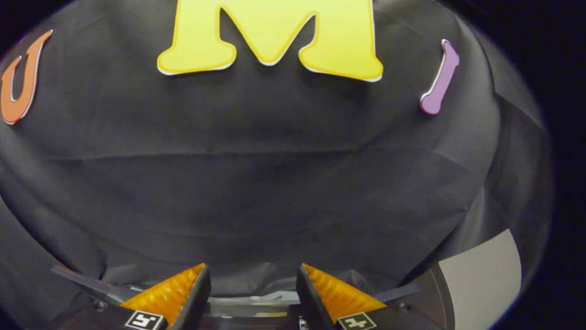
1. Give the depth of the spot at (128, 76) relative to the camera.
8.3 inches
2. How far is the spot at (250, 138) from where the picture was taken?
13.5 inches
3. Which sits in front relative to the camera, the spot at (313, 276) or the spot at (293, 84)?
the spot at (313, 276)
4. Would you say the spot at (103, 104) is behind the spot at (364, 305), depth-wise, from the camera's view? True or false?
true
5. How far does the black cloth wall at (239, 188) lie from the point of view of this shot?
15.4 inches
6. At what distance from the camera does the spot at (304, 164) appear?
15.8 inches
